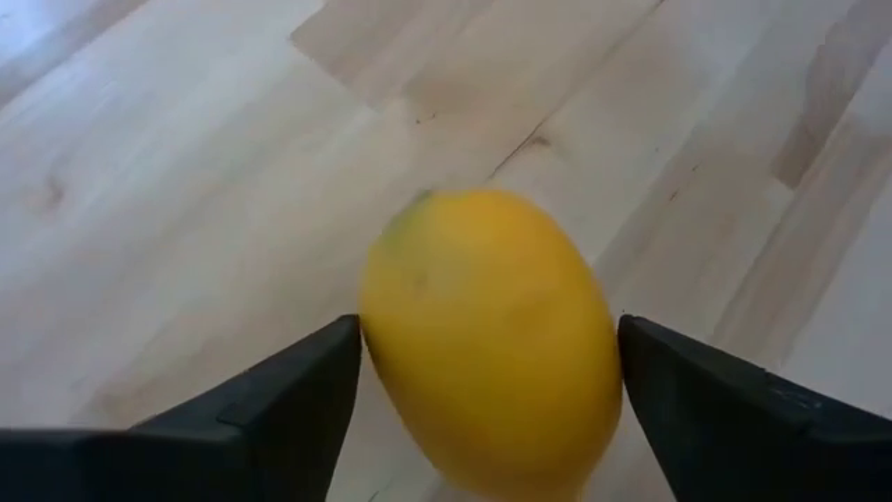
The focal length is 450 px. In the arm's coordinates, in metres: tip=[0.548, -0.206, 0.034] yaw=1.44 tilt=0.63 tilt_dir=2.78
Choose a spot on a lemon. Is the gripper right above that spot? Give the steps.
Lemon: pixel (488, 335)
Spot straight below the gripper: (491, 333)
Gap right in the picture: about -0.006 m
Gap up in the picture: about -0.002 m
Picture right, in the arm's axes = (cos(yaw), sin(yaw)) = (cos(1.44), sin(1.44)) = (0.130, 0.991)
Picture up, in the arm's axes = (-sin(yaw), cos(yaw)) = (-0.991, 0.130)
Move = gap right * picture right + gap up * picture up = -0.006 * (0.130, 0.991) + (-0.002) * (-0.991, 0.130) = (0.001, -0.006) m
Goal = tip + move = (0.548, -0.206) + (0.001, -0.006) = (0.549, -0.212) m
Length of the move = sqrt(0.001^2 + (-0.006)^2) = 0.006 m
Lined up (within 0.02 m)? 0.006 < 0.02, so yes
